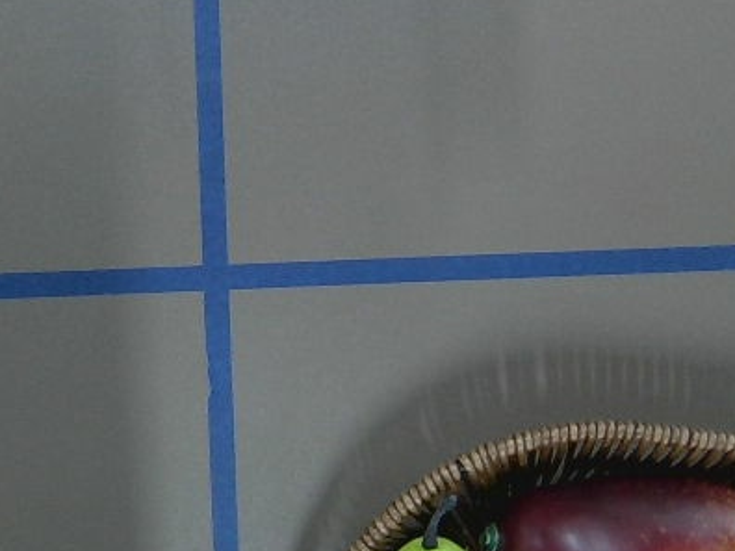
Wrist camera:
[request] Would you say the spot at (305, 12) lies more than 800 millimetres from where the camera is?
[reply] No.
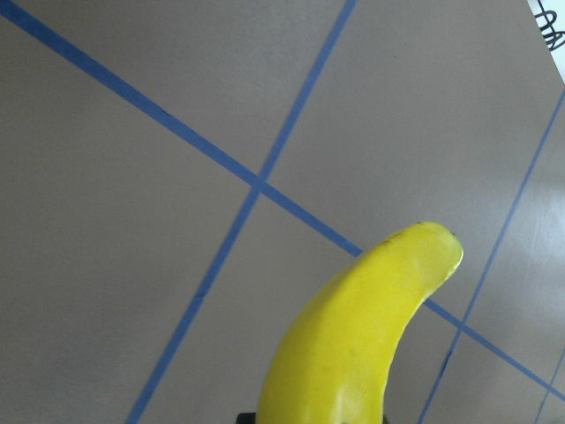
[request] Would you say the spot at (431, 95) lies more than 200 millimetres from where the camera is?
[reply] Yes.
